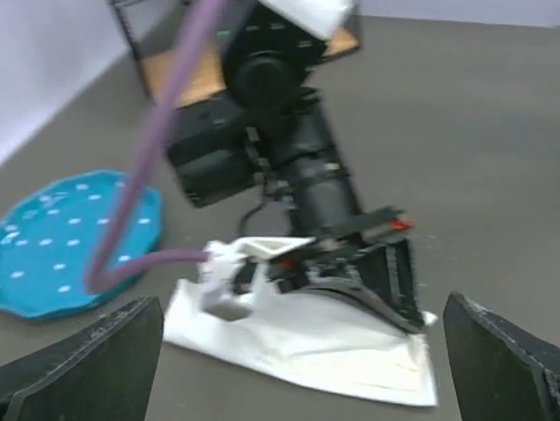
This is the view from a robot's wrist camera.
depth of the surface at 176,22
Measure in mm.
917 mm

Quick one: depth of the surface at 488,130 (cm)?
58.3 cm

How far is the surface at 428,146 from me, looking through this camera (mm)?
580 mm

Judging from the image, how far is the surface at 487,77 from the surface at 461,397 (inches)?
23.6 in

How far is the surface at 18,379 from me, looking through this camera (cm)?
8.7 cm

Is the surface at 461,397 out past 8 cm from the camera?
yep

